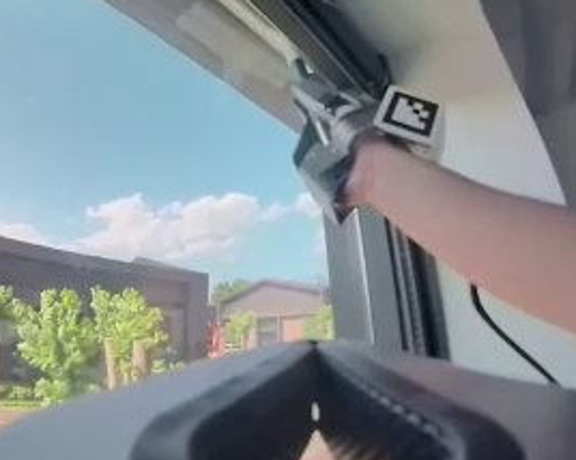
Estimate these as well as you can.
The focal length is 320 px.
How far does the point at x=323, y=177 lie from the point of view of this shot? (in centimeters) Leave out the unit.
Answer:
34.8
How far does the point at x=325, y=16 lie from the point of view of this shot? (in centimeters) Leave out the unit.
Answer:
48.0
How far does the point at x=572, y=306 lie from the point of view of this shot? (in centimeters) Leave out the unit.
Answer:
20.8
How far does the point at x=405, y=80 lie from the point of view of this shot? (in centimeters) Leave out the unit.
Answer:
66.7
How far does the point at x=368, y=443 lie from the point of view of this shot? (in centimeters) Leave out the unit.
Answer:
8.4
